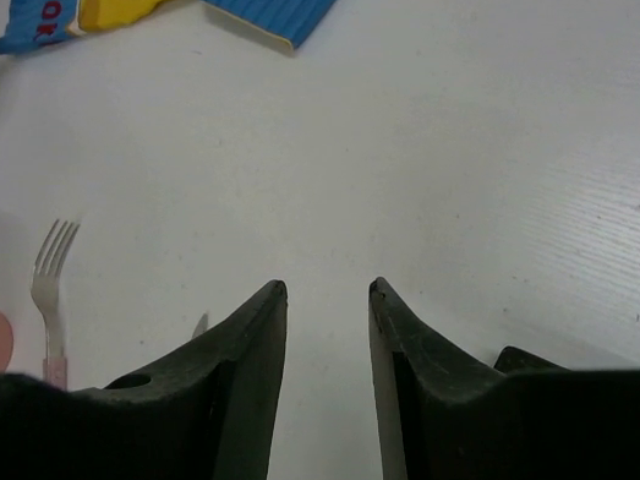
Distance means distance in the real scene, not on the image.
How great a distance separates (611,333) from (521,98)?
0.13 meters

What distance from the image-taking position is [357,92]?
30.4 cm

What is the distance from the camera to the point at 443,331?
256 mm

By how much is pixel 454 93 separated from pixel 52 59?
364 millimetres

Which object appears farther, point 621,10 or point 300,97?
point 300,97

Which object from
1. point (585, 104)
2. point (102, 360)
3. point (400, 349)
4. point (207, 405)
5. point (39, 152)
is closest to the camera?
point (207, 405)

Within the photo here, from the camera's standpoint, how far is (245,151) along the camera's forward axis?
12.99 inches

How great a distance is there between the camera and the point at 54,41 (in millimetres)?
432

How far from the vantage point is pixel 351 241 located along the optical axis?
0.940ft

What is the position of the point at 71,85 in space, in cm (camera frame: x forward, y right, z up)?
(41.8, -21.2, 13.3)

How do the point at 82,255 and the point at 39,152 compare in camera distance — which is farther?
the point at 39,152

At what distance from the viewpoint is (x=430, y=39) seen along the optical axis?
290 mm

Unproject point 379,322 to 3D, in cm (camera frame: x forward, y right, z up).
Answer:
(10.7, 1.3, -1.8)

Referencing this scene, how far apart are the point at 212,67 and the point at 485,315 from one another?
10.15 inches

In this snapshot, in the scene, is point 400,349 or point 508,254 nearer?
point 400,349

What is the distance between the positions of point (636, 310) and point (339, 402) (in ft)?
0.52

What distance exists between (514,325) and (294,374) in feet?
0.41

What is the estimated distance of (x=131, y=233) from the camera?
14.07 inches

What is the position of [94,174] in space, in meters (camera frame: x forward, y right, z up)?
(0.385, -0.176, 0.051)

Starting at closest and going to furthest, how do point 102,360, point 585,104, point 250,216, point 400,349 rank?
point 400,349 < point 585,104 < point 250,216 < point 102,360

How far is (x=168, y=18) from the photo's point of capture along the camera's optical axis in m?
0.39

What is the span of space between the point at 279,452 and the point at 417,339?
215 mm

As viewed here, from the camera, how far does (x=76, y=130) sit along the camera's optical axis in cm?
40.4
